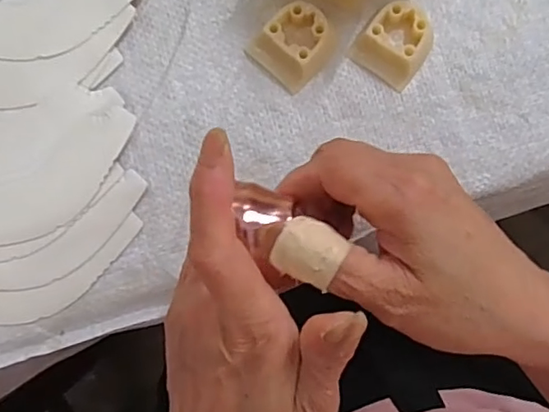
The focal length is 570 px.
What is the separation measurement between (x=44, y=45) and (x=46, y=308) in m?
0.14

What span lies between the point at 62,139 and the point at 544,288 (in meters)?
0.24

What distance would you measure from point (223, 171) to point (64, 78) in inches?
6.55

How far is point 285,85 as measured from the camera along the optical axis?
0.32 m

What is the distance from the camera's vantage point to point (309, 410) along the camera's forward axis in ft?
0.68

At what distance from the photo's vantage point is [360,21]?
0.32 m

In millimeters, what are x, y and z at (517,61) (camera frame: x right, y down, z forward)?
(142, -84, 321)

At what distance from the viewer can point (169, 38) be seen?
0.32 meters

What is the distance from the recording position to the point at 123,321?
311 mm

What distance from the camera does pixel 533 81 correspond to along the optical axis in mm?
319

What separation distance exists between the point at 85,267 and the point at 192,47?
0.431ft

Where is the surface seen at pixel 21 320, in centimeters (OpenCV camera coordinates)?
(-12.6, 5.8, 30.0)

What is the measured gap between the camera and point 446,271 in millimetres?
202

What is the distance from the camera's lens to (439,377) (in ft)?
1.18

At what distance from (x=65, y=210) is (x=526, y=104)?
0.853 feet

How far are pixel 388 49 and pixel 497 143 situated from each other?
82 millimetres

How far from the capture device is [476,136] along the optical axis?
0.32m

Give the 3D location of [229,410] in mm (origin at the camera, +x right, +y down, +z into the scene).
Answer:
(-16, 76, 214)
